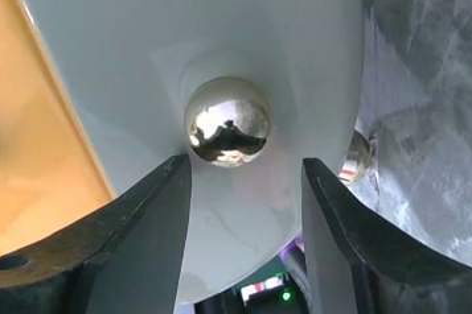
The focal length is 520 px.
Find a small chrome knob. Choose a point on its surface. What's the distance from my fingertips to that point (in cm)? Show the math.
Where the fingertips would meet: pixel (244, 164), depth ≈ 14.9 cm
Small chrome knob: pixel (228, 116), depth ≈ 13.4 cm
Forward = object depth - fingertip depth = 13.4 - 14.9 = -1.5 cm
Right of the fingertips ≈ -0.4 cm
Down from the fingertips ≈ -1.4 cm
Total distance = √(forward² + right² + down²) = √((-1.5)² + (-0.4)² + (-1.4)²) = 2.1 cm
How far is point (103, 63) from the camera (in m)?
0.13
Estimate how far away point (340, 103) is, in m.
0.16
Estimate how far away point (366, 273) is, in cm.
6.7
